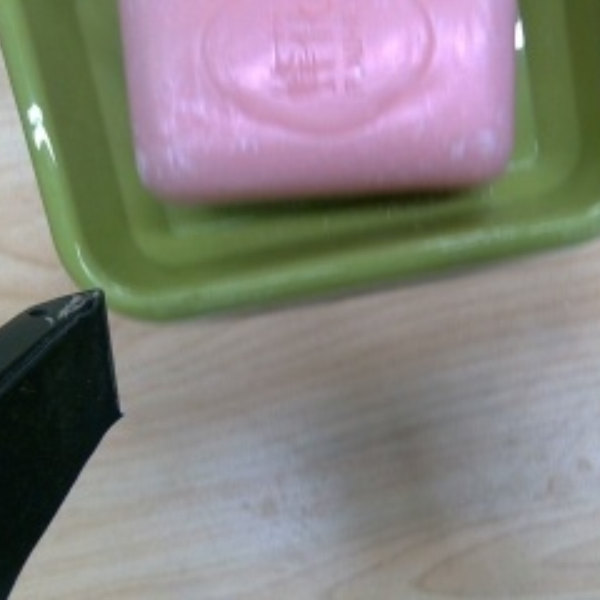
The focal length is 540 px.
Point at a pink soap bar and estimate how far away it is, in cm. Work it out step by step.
Position in the image: (321, 96)
Endpoints: (131, 101), (513, 101)
Span in pixels = 513 - 131 = 382 px
Physical span ~ 7.4 cm
Depth = focal length * physical span / span in pixels = 540 * 7.4 / 382 = 10.5 cm
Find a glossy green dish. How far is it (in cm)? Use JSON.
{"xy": [596, 188], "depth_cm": 11.6}
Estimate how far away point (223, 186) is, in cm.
10.8
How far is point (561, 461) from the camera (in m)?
0.158
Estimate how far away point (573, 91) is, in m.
0.127
